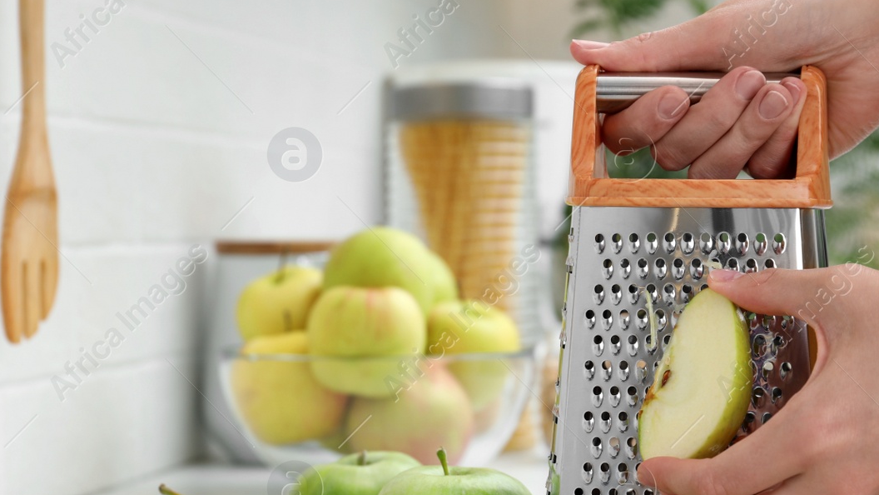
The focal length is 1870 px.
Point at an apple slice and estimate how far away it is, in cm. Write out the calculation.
Pixel: (698, 383)
Edges: (674, 457), (726, 299)
Size in the image = √((726 - 674)² + (457 - 299)²) = 166 px
Real size ≈ 7.1 cm
Depth = focal length · real size / size in the image = 1870 · 7.1 / 166 = 80.0 cm
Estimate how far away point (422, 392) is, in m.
1.206
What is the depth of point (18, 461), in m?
1.138
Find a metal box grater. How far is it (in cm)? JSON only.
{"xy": [623, 371], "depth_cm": 83.8}
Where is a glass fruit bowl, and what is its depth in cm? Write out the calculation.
Pixel: (379, 404)
Edges: (229, 404), (525, 404)
Size in the image = 525 - 229 = 296 px
Real size ≈ 19.5 cm
Depth = focal length · real size / size in the image = 1870 · 19.5 / 296 = 123.2 cm
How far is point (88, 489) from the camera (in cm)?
122.3
